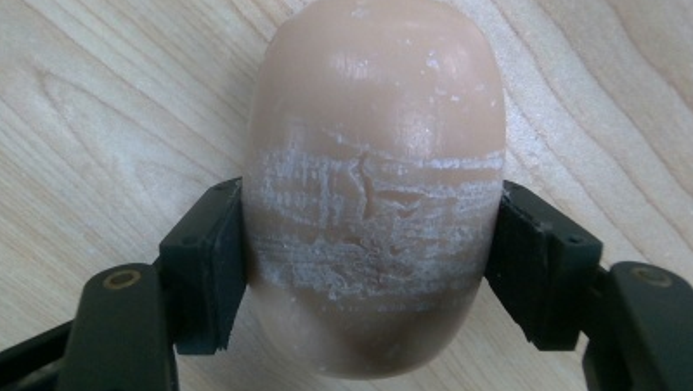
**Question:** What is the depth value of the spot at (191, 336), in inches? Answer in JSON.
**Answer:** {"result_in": 2.6}

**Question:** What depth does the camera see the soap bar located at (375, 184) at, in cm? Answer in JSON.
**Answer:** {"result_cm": 6.2}

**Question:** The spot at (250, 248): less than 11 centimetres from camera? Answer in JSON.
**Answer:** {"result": true}

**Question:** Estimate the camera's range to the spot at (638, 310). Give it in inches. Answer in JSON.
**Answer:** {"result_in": 2.1}

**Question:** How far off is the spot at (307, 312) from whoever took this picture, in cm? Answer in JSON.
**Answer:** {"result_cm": 7.2}

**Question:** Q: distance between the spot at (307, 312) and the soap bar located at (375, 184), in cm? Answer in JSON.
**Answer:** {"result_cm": 2.9}

